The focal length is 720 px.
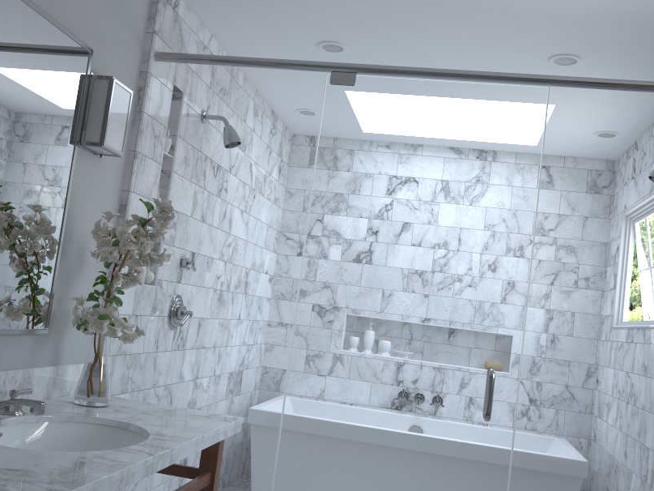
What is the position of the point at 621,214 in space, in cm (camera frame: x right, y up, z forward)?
(289, 31, 708)

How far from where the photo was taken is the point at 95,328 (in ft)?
7.74

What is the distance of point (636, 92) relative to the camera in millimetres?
6812

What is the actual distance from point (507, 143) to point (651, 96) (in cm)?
143

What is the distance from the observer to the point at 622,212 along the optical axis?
23.1 feet

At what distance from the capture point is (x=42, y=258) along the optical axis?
2.29m

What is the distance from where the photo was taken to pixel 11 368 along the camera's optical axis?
2.24m

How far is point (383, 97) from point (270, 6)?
503 cm

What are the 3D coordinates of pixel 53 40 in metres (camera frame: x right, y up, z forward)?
(-0.85, 0.64, 2.23)

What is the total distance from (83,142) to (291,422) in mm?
3779

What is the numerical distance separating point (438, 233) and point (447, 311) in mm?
864

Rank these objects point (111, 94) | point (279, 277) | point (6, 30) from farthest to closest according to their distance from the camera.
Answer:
1. point (279, 277)
2. point (111, 94)
3. point (6, 30)

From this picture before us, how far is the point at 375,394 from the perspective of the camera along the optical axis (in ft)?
21.2

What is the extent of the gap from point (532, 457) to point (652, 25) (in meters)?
3.66

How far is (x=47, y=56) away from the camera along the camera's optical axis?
2.20 meters

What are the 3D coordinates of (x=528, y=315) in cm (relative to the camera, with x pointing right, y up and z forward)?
(189, -66, 676)

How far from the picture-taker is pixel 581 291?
6905 millimetres

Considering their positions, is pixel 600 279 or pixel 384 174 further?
pixel 384 174

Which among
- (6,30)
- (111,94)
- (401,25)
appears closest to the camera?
(6,30)

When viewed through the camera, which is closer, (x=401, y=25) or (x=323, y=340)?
(x=401, y=25)

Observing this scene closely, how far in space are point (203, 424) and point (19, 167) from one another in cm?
98

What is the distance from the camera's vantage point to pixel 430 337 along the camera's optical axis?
6763 mm
